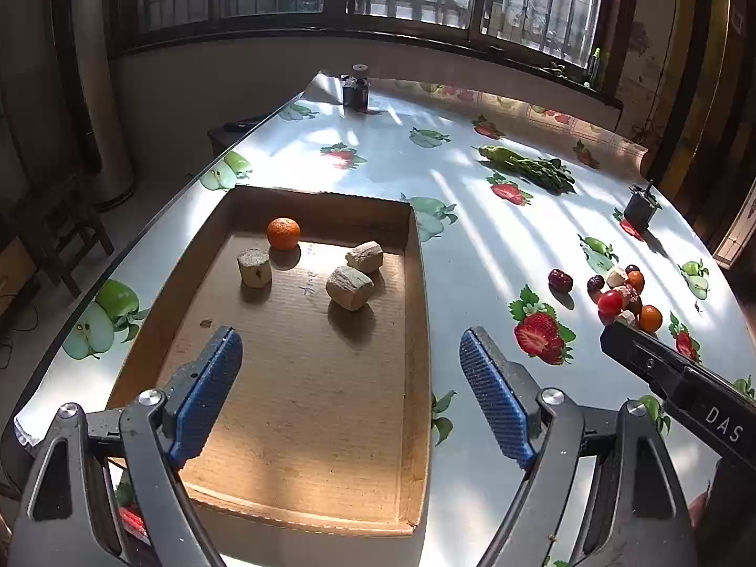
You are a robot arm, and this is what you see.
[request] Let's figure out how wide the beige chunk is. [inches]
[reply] 1.1 in
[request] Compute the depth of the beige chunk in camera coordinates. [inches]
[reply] 10.7 in
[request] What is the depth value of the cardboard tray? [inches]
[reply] 10.0 in
